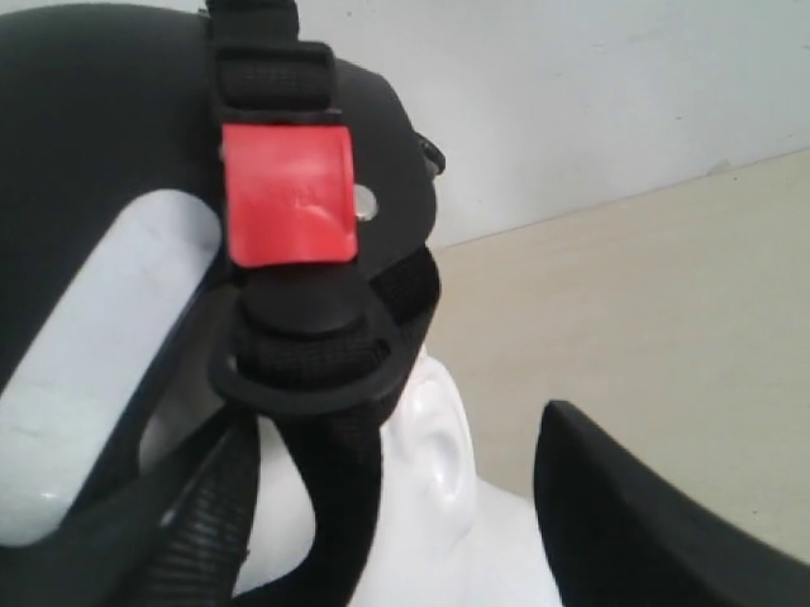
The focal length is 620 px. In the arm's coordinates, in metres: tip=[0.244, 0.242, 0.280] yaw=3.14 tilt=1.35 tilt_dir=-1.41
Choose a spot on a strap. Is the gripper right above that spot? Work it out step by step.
Strap: pixel (330, 467)
Where the gripper would land: (400, 441)
Gap right in the picture ≈ -0.005 m
Gap up in the picture ≈ -0.011 m
Picture right, in the arm's axes = (cos(yaw), sin(yaw)) = (cos(3.14), sin(3.14)) = (-1.000, 0.002)
Picture up, in the arm's axes = (-sin(yaw), cos(yaw)) = (-0.002, -1.000)
Move = gap right × picture right + gap up × picture up = -0.005 × (-1.000, 0.002) + (-0.011) × (-0.002, -1.000) = (0.005, 0.011) m
Target = tip + move = (0.244, 0.242) + (0.005, 0.011) = (0.249, 0.253) m
Distance to move = √(0.005² + 0.011²) = 0.012 m
Lined up (within 0.02 m)? 0.012 < 0.02, so yes
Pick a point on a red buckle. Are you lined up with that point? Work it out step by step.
Red buckle: pixel (285, 189)
Where the gripper would land: (400, 441)
Gap right in the picture ≈ 0.012 m, ignoring height (the point only appears left of the landing spot because of the viewpoint)
Gap up in the picture ≈ 0.015 m
Picture right, in the arm's axes = (cos(yaw), sin(yaw)) = (cos(3.14), sin(3.14)) = (-1.000, 0.002)
Picture up, in the arm's axes = (-sin(yaw), cos(yaw)) = (-0.002, -1.000)
Move = gap right × picture right + gap up × picture up = 0.012 × (-1.000, 0.002) + 0.015 × (-0.002, -1.000) = (-0.012, -0.015) m
Target = tip + move = (0.244, 0.242) + (-0.012, -0.015) = (0.232, 0.227) m
Distance to move = √((-0.012)² + (-0.015)²) = 0.019 m
Lined up (within 0.02 m)? 0.019 < 0.02, so yes
